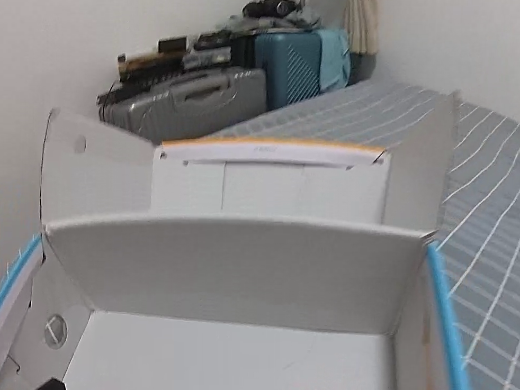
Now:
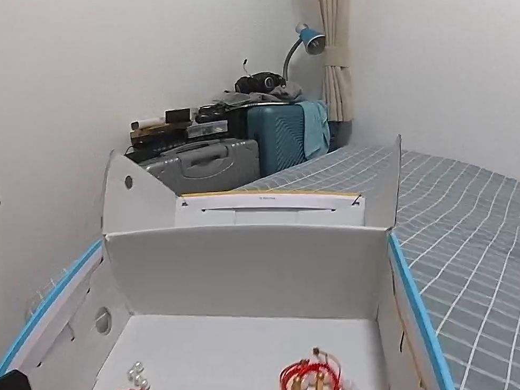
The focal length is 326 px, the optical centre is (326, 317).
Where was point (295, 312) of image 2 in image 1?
[289, 322]
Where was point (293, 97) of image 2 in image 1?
[310, 24]
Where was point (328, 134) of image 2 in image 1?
[348, 66]
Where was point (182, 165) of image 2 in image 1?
[174, 100]
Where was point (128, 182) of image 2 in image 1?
[80, 144]
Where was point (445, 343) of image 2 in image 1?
[473, 377]
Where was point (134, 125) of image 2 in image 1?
[121, 58]
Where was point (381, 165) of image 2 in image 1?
[407, 106]
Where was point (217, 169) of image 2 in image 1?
[216, 103]
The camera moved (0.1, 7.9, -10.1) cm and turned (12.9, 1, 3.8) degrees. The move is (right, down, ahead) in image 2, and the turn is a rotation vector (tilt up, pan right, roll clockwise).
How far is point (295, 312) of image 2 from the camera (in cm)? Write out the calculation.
In image 1: (289, 322)
Lens distortion: small
Corrected for the turn = (289, 322) rotated by (-12.9, -1, -3.8) degrees = (285, 400)
Parallax in y = 400 − 312 = 88 px
Pixels from centre = 400 − 317 = 83 px
Depth = (focal length × move down − pixels from centre × move ahead) ÷ parallax = (326 × 7.9 − 83 × (-10.1)) ÷ 88 = (2575.4 − (-838.3)) ÷ 88 = 3413.7 ÷ 88 = 38.8 cm
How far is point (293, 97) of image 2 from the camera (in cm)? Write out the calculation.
In image 1: (310, 24)
Lens distortion: too large to triangulate
Estimated depth ≈ 102.5 cm
